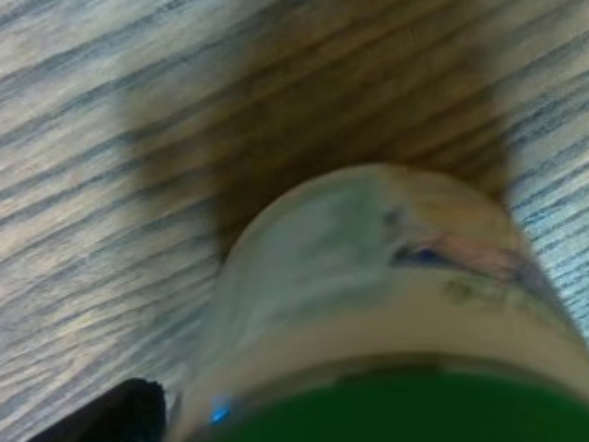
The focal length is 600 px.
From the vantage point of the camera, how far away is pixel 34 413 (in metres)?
0.154

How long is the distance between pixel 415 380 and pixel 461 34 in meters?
0.071

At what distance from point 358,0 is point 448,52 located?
0.76 inches

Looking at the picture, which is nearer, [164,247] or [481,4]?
[481,4]

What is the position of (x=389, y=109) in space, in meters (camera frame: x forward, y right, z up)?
(0.115, 0.019, 0.022)

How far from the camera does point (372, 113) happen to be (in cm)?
11.5

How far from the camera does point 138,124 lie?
0.120m

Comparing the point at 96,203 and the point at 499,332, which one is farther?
the point at 96,203

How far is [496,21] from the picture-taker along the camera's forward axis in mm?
105

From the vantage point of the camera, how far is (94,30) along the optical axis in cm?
11.3

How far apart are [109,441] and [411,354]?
44mm

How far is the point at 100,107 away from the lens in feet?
0.393

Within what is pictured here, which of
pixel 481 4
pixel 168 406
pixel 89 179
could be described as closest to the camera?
pixel 481 4

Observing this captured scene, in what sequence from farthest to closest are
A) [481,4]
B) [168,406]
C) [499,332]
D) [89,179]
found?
[168,406], [89,179], [481,4], [499,332]

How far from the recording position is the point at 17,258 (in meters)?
0.136

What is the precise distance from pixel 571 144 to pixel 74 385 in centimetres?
12.4

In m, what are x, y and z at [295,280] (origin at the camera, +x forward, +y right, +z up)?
(0.086, 0.001, -0.008)

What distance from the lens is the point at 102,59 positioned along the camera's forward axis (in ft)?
0.380

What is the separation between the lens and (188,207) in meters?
0.127

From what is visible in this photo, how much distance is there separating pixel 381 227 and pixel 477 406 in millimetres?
36

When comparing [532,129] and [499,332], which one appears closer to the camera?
[499,332]

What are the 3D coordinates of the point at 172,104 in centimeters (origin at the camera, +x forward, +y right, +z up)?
(11.8, -2.3, 2.2)

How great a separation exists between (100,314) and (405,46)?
8.7 cm
